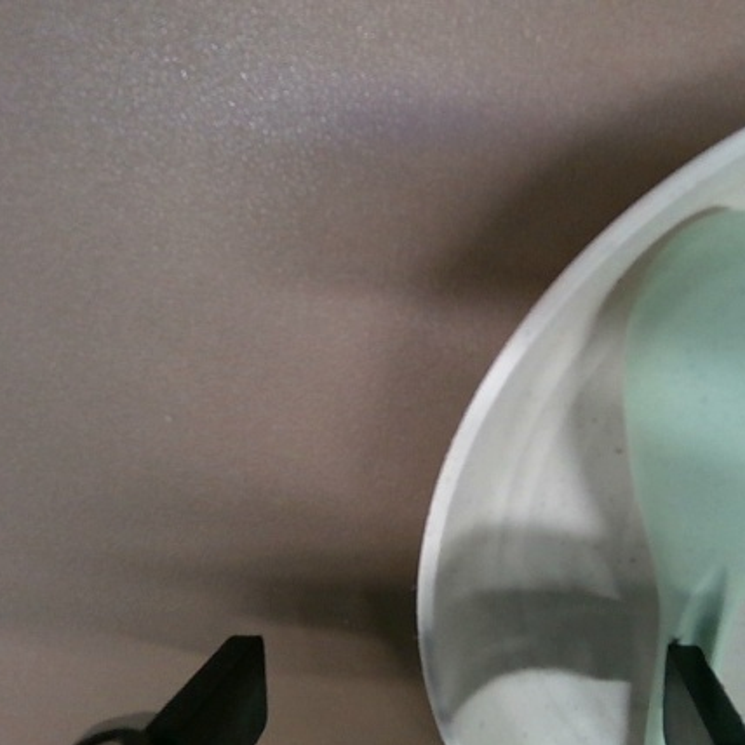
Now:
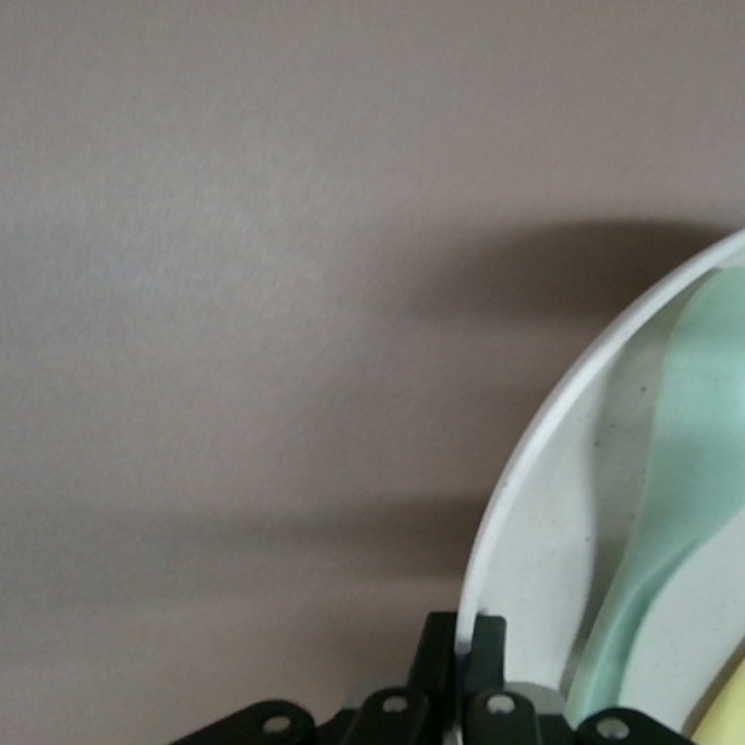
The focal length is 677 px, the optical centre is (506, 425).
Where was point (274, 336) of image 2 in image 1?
[454, 134]
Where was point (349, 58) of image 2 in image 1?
out of view
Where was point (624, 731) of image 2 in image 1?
on the gripper
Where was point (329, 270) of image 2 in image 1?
[579, 33]
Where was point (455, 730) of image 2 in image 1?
on the gripper
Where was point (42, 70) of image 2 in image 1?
out of view
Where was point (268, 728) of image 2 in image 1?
on the gripper
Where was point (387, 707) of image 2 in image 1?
on the gripper
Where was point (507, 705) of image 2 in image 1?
on the gripper
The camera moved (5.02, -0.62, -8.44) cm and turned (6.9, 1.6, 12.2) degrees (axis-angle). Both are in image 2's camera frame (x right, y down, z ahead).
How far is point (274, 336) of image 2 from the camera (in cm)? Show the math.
In image 1: (454, 134)
Lens distortion: small
Corrected for the turn = (454, 134) rotated by (-6.9, -1.6, -12.2) degrees = (388, 243)
Shift in x = 388 - 274 = 114 px
Pixels from centre = 388 - 506 = -118 px
Depth = (focal length * move right - pixels from centre * move ahead) / shift = (677 * 5.02 - (-118) * (-8.44)) / 114 = (3398.54 - 995.92) / 114 = 2402.62 / 114 = 21.1 cm
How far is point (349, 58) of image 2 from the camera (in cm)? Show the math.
In image 1: out of view, so can't triangulate
Estimated depth: about 19.3 cm
